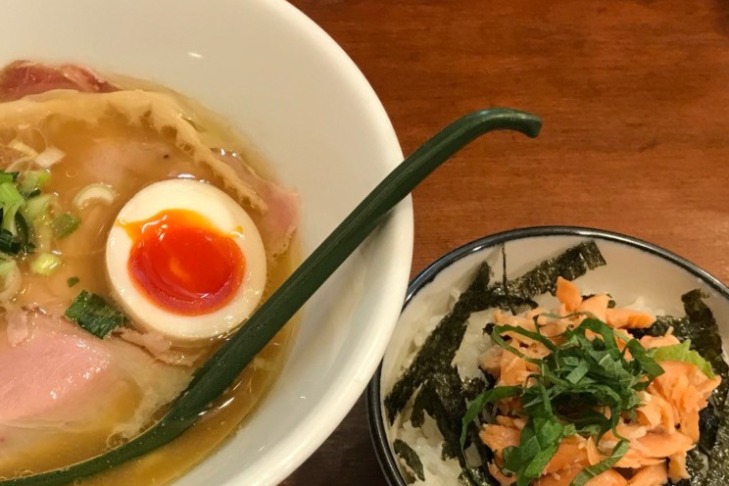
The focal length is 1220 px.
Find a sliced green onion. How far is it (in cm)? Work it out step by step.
Position in the image: (95, 315)
Edge pixels: (70, 305), (124, 325)
Span in the image = sqrt((124 - 70)**2 + (325 - 305)**2) = 58 px
Physical span ~ 1.8 cm
Depth = focal length * physical span / span in the image = 1220 * 1.8 / 58 = 37.9 cm
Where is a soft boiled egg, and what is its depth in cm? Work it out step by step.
Position in the image: (186, 261)
Edge pixels: (134, 194), (236, 326)
Span in the image = sqrt((236 - 134)**2 + (326 - 194)**2) = 167 px
Physical span ~ 5.2 cm
Depth = focal length * physical span / span in the image = 1220 * 5.2 / 167 = 38.0 cm
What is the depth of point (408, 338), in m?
0.37
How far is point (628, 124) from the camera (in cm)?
45.2
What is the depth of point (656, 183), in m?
0.43
